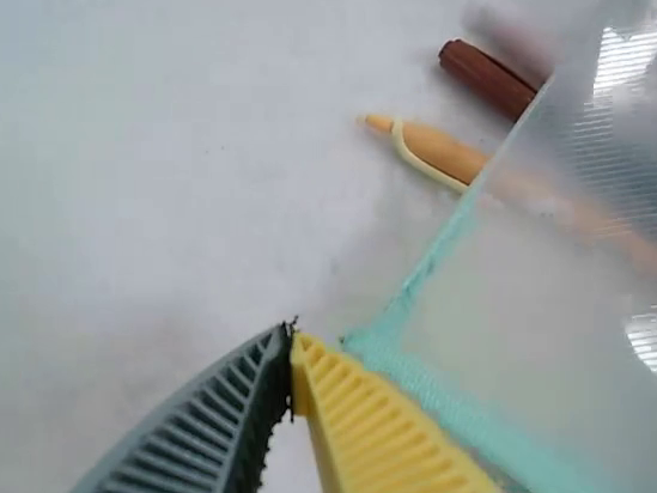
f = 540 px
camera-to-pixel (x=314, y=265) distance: 186 millimeters
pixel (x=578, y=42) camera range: 202 millimeters
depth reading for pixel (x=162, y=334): 183 millimeters
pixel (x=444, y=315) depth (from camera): 178 millimeters
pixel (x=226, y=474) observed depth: 84 millimeters
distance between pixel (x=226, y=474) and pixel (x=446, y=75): 166 millimeters
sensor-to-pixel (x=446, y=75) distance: 202 millimeters
